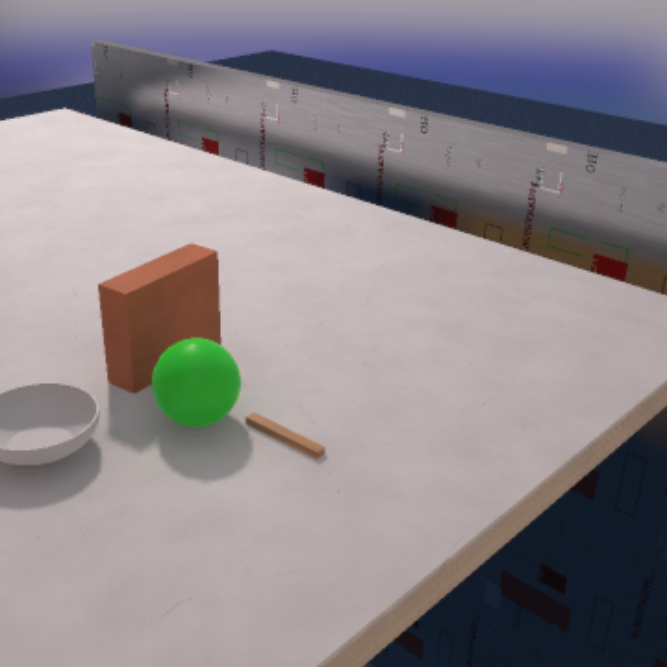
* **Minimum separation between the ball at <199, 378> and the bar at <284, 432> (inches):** 0.5 in
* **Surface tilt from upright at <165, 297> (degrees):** 0°
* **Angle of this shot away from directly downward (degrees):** 62°
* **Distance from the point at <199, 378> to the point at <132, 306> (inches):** 3.6 in
